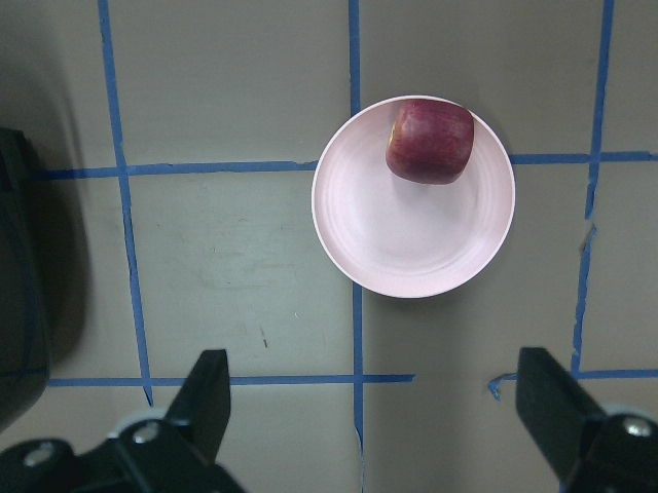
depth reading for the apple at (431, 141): 40.2 cm.
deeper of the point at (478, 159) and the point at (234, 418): The point at (234, 418).
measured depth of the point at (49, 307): 52.7 cm.
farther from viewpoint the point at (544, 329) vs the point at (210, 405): The point at (544, 329).
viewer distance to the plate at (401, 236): 49.7 cm.
